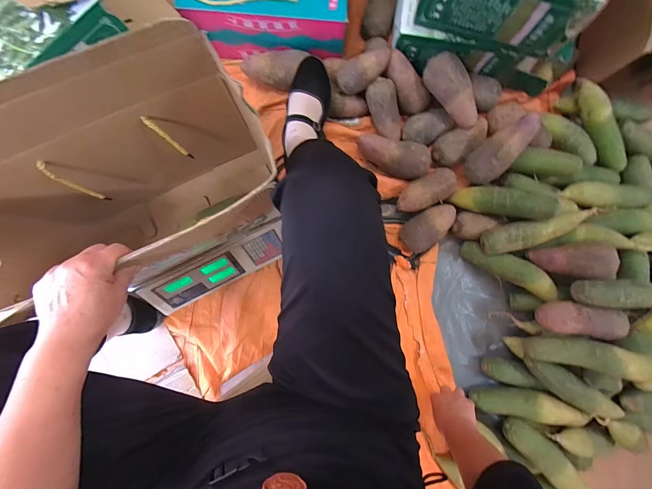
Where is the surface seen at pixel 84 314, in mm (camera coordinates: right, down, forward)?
(-238, 69, 291)

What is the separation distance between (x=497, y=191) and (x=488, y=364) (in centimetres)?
39.8

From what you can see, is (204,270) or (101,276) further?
(204,270)

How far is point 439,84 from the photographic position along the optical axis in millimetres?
625

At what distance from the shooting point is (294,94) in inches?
24.20

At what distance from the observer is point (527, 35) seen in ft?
1.758

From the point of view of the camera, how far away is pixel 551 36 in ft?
1.692

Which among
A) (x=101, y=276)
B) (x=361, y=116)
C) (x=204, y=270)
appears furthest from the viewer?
(x=361, y=116)

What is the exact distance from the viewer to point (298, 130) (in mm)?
578

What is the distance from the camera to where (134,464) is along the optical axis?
32.2 cm

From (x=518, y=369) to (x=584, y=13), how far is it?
2.194ft

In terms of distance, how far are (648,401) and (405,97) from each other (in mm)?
844

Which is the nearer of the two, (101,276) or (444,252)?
(101,276)

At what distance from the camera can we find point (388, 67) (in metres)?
0.638

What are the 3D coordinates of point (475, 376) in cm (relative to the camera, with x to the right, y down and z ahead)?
(35.1, 30.9, 69.4)

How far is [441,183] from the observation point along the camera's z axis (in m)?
0.641

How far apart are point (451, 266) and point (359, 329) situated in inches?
18.85

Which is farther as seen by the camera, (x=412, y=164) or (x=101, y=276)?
(x=412, y=164)

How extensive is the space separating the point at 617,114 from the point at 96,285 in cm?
104.6

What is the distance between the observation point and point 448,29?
1.882ft

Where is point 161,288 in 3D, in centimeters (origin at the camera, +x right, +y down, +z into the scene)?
(-35.1, 9.5, 63.2)

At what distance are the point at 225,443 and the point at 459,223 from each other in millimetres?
599

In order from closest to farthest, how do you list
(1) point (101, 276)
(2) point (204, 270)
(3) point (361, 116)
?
(1) point (101, 276), (2) point (204, 270), (3) point (361, 116)
